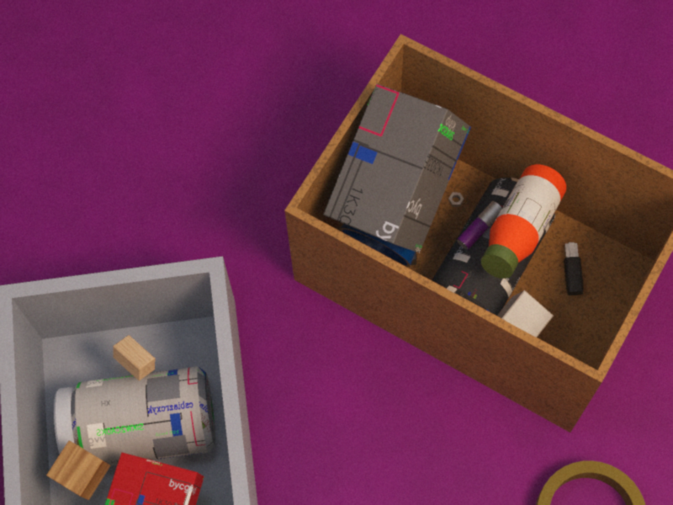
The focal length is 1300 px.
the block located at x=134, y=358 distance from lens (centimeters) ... 115.4
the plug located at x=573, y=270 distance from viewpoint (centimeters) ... 125.3
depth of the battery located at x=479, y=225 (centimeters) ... 119.8
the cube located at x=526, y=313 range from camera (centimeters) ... 117.6
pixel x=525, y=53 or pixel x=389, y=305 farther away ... pixel x=525, y=53
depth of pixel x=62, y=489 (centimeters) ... 119.6
